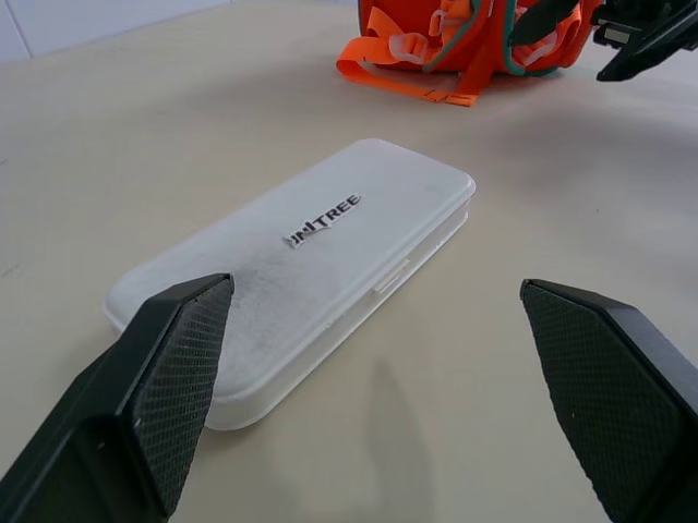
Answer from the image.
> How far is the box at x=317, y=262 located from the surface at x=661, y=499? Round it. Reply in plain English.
The actual distance between the box at x=317, y=262 and the surface at x=661, y=499 is close to 13 cm.
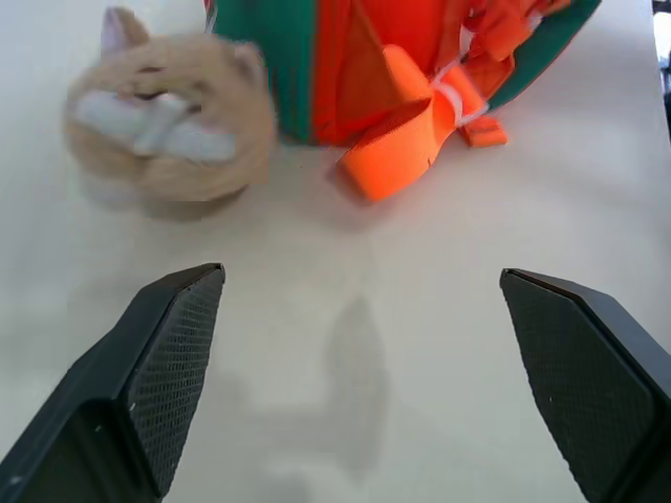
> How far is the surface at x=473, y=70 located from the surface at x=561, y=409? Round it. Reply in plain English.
The actual distance between the surface at x=473, y=70 and the surface at x=561, y=409 is close to 22 cm.
